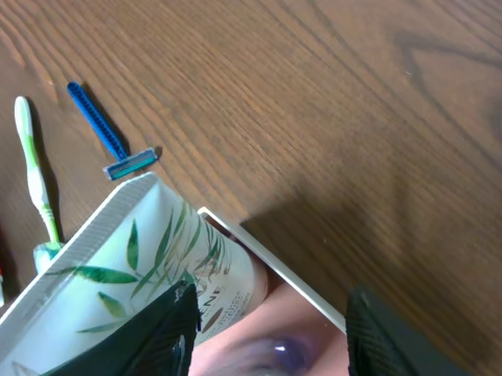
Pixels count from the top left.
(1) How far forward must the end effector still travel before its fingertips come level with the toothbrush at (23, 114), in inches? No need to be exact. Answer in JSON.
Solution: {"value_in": 9}
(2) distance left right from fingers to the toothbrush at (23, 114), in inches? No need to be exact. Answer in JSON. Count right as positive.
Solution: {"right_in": -9}
